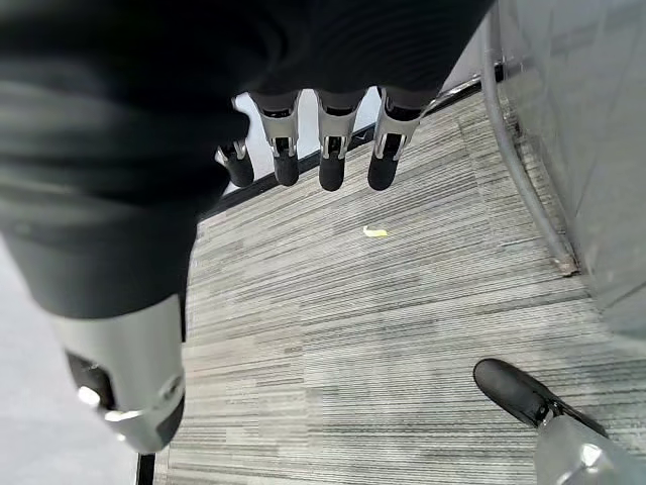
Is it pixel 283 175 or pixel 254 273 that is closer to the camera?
pixel 283 175

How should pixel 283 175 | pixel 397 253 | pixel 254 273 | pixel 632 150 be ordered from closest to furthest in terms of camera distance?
1. pixel 283 175
2. pixel 632 150
3. pixel 397 253
4. pixel 254 273

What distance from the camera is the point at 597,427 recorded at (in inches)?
17.75

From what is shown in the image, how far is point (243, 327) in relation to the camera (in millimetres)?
881

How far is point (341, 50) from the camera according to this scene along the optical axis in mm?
70

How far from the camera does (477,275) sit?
0.59 m

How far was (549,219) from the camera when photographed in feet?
1.70

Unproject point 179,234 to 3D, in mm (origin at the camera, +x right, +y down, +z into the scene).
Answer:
(-24, -4, 61)

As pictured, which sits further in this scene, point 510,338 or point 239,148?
point 510,338

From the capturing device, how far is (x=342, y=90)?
0.09 m

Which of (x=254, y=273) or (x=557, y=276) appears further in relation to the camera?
(x=254, y=273)

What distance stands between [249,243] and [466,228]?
1.904 ft

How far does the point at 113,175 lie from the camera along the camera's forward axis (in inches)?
1.88

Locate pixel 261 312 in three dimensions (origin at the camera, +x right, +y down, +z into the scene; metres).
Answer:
(-0.114, 0.145, 0.856)

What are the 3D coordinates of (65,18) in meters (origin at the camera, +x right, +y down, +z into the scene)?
(-0.028, -0.028, 0.037)

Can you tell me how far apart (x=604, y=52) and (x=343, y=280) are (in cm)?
56.9

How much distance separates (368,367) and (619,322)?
1.300 feet

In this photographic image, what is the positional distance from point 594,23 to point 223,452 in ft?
3.19

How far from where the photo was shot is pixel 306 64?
72 mm

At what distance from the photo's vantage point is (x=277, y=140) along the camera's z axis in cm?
15.9

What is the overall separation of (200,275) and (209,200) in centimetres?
103.9

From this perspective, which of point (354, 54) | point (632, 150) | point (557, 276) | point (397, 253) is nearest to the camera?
point (354, 54)

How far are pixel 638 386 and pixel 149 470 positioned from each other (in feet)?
3.59
